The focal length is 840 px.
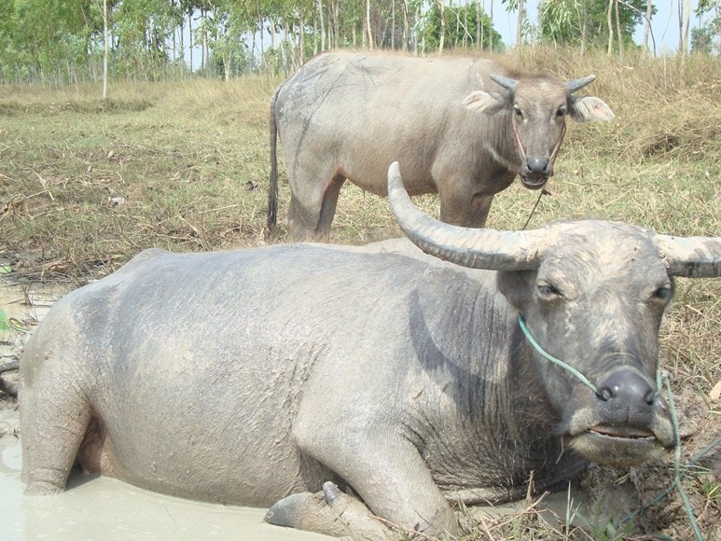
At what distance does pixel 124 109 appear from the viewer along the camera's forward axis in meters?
24.7

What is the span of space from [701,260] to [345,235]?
4640mm

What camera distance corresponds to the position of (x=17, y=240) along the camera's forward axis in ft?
24.1

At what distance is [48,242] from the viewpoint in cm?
717

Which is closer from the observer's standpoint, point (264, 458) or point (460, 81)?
point (264, 458)

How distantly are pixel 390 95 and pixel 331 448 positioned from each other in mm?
4354

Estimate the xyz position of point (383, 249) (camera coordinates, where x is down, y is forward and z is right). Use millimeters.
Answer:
(-90, 3583, 100)

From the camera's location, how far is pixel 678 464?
268 centimetres

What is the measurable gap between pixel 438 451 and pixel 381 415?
0.26 m

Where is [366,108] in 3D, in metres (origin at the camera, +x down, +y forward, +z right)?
(-1.30, 6.75, 0.04)

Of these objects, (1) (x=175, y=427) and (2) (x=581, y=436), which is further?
(1) (x=175, y=427)

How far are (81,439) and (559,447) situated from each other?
6.54 feet

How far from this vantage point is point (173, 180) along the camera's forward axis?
9.90 meters

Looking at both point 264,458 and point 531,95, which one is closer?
point 264,458

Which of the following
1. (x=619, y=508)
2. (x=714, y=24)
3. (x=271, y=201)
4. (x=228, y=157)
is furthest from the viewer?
(x=714, y=24)

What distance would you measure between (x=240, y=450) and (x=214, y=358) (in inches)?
15.0

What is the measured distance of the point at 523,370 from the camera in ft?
9.44

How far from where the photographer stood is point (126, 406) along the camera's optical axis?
3482mm

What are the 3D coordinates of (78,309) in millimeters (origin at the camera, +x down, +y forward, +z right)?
(170, 3668, -1234)

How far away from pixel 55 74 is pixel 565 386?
4723 cm

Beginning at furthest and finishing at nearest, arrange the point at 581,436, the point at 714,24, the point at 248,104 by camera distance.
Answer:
1. the point at 248,104
2. the point at 714,24
3. the point at 581,436

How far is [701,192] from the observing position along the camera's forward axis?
6.73 meters

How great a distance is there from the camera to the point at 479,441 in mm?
2989
